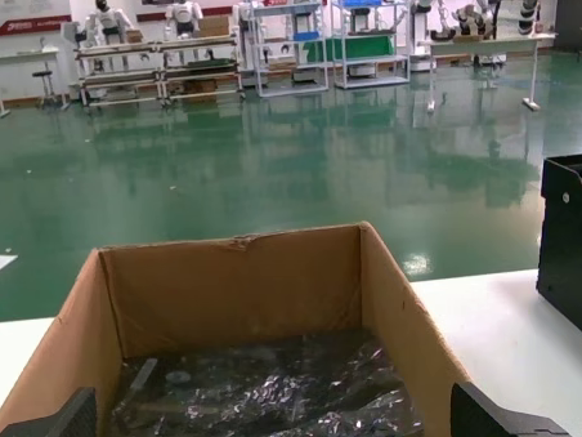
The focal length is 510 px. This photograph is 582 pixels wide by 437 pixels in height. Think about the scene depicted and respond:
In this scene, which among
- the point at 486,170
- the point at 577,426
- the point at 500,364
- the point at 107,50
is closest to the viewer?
the point at 577,426

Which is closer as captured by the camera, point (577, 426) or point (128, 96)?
point (577, 426)

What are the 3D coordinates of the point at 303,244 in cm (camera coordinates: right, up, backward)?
(1.0, -2.2, -45.0)

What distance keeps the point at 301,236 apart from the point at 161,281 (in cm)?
13.2

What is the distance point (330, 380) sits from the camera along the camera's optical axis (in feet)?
1.527

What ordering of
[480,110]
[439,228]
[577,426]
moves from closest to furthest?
[577,426] < [439,228] < [480,110]

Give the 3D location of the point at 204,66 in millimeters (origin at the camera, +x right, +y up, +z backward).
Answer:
(-1067, 1864, -6052)

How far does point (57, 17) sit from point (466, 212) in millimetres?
5473

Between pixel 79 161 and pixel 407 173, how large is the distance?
8.756 feet

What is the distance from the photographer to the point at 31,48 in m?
5.912

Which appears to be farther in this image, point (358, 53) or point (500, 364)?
point (358, 53)

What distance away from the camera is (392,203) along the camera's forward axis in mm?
2973

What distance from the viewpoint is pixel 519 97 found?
5246 millimetres

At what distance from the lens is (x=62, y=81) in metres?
6.050

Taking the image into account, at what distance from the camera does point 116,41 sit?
19.353 feet

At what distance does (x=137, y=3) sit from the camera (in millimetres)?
6119

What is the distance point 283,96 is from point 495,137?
2844mm

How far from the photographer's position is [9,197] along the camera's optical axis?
345.5 cm

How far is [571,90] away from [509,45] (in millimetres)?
1343

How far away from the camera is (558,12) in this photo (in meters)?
6.762

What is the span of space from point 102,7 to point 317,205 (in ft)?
14.809

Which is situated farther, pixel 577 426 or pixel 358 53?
pixel 358 53

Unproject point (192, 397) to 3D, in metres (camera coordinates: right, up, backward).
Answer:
(-0.088, -0.159, -0.455)
